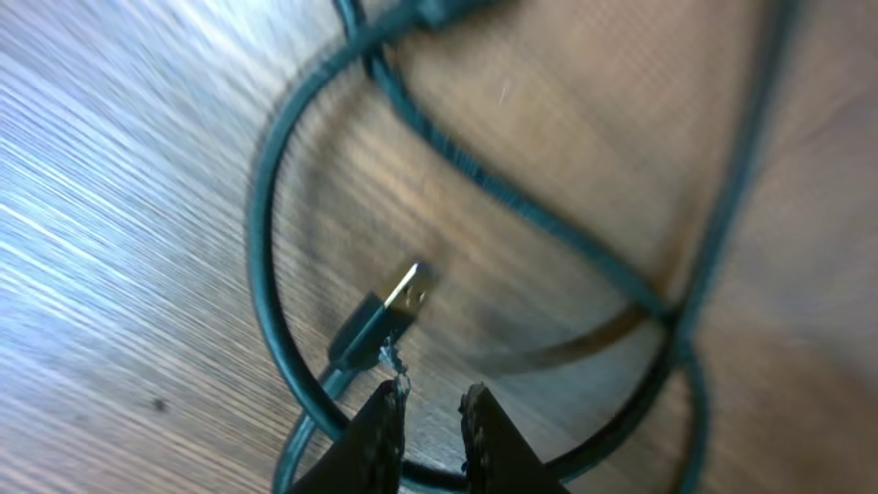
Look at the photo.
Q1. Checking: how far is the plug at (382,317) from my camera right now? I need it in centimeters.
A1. The camera is 11.6 cm from the plug at (382,317).

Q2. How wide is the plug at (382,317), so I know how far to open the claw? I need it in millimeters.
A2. Looks like 13 mm.

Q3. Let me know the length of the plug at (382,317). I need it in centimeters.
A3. Best guess, 3.7 cm.

